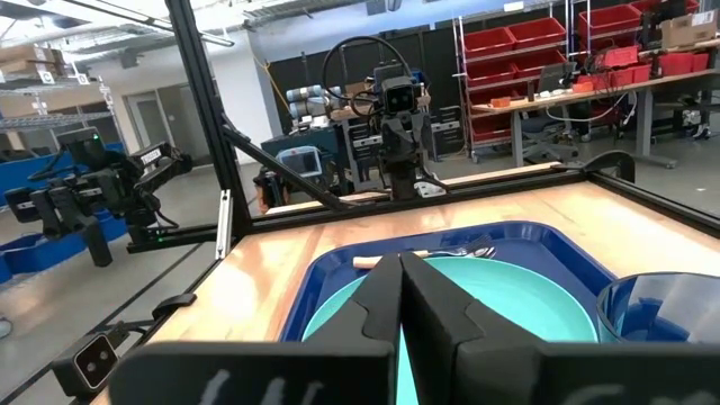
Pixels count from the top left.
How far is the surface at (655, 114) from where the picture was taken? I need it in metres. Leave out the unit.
3.402
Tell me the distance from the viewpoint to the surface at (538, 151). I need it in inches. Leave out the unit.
136.9
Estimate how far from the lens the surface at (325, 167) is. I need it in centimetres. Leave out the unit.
273.0
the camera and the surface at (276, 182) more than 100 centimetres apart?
Yes.
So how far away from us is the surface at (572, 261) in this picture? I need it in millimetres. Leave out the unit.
416
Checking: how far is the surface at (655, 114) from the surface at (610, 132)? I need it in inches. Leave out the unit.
14.9
